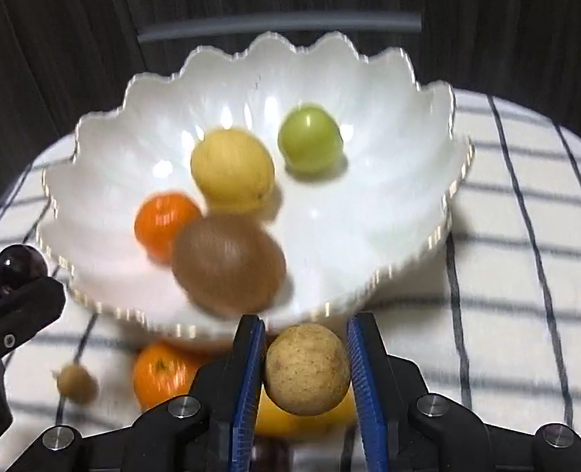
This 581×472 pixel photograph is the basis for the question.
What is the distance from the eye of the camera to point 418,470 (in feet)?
0.20

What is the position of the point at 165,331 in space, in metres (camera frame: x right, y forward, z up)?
(-0.055, 0.178, -0.042)

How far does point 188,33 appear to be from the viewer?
78.8 centimetres

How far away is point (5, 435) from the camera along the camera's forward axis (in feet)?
0.68

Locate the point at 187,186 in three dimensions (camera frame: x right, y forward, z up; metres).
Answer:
(-0.084, 0.338, 0.040)

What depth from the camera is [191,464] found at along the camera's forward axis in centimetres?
6.6

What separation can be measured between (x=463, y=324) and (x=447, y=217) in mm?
74

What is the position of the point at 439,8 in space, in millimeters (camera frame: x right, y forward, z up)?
(263, 641, 401)

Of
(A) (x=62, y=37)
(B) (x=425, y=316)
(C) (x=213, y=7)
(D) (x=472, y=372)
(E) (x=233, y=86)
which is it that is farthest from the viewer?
(A) (x=62, y=37)

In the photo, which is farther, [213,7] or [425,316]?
[213,7]

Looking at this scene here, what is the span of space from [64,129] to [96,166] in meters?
0.96

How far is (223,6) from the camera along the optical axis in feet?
2.41

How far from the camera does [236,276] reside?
8.55 inches

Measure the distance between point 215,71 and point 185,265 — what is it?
0.703 ft

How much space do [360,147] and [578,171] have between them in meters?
0.19

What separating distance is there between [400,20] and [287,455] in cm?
72.3

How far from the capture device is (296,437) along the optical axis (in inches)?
7.93

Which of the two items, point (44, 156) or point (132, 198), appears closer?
point (132, 198)

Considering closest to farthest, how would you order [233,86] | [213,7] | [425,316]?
[425,316] < [233,86] < [213,7]

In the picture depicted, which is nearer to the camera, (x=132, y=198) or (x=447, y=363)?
(x=447, y=363)

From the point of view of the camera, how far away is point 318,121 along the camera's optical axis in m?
0.29

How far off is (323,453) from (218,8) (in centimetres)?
79.3

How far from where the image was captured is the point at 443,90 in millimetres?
261
